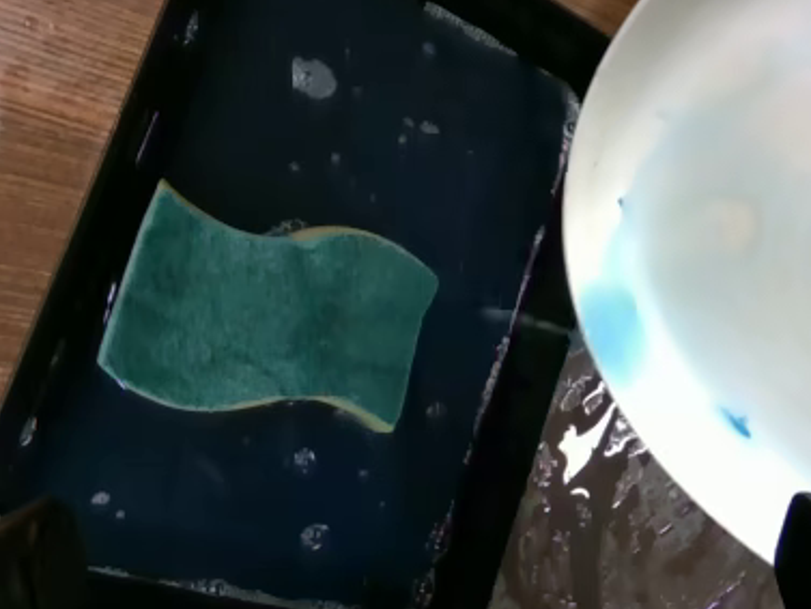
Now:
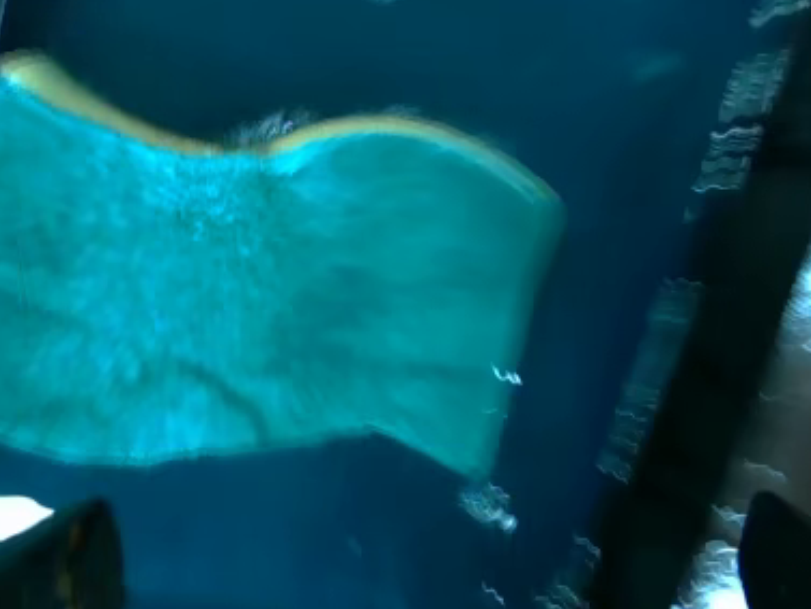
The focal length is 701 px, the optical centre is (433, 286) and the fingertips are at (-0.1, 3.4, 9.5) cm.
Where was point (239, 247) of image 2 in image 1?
[282, 286]
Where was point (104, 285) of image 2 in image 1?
[199, 305]
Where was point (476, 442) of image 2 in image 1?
[395, 410]
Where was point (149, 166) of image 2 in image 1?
[235, 240]
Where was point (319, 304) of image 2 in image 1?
[316, 323]
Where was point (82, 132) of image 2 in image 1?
[199, 220]
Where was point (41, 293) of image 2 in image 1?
[165, 307]
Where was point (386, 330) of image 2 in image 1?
[347, 341]
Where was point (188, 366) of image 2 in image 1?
[240, 354]
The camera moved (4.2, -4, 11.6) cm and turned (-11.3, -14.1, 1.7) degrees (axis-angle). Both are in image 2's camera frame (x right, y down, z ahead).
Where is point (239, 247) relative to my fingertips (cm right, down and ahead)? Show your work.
Same point in image 1: (282, 286)
Lens distortion: small
Without the rotation = (282, 286) rotated by (11.3, 14.1, -1.7) degrees = (454, 149)
Shift in x = 454 - 239 = 215 px
Pixels from centre = 454 - 433 = 21 px
Depth = (focal length · move right - pixels from centre · move ahead) / shift = (701 · 4.2 - 21 · 11.6) / 215 = (2944.2 - 243.6) / 215 = 2700.6 / 215 = 12.6 cm
Right of the camera = (x - centre x) · depth / focal length = (239 - 433) · 12.6 / 701 = -3.5 cm
Down from the camera = (y - centre y) · depth / focal length = (247 - 286) · 12.6 / 701 = -0.7 cm
From the fingertips = (right, down, depth) - fingertips = (-3.5, -0.7, 12.6) - (-0.1, 3.4, 9.5) = (-3.4, -4.1, 3.1) cm
Is that point where the fingertips would close? no
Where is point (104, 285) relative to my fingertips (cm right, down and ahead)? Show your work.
Same point in image 1: (199, 305)
Lens distortion: small
Without the rotation = (199, 305) rotated by (11.3, 14.1, -1.7) degrees = (377, 172)
Shift in x = 377 - 104 = 273 px
Pixels from centre = 377 - 433 = -56 px
Depth = (focal length · move right - pixels from centre · move ahead) / shift = (701 · 4.2 - (-56) · 11.6) / 273 = (2944.2 - (-649.6)) / 273 = 3593.8 / 273 = 13.2 cm
Right of the camera = (x - centre x) · depth / focal length = (104 - 433) · 13.2 / 701 = -6.2 cm
Down from the camera = (y - centre y) · depth / focal length = (285 - 286) · 13.2 / 701 = 0.0 cm
From the fingertips = (right, down, depth) - fingertips = (-6.2, 0.0, 13.2) - (-0.1, 3.4, 9.5) = (-6.1, -3.4, 3.7) cm
Is that point where the fingertips would close? no
